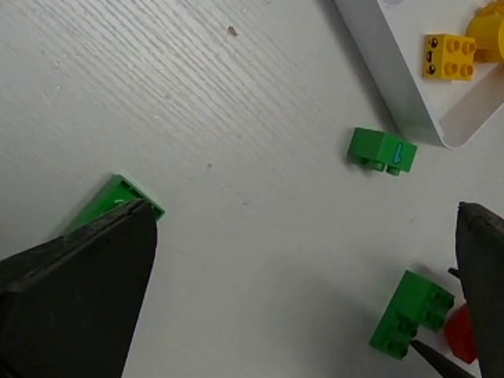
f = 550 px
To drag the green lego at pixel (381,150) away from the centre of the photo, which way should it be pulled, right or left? right
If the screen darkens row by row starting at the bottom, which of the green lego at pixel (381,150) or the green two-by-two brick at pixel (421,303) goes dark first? the green two-by-two brick
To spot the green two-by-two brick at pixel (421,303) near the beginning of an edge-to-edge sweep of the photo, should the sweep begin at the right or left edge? right
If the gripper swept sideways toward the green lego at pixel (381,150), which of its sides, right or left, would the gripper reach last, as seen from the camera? right
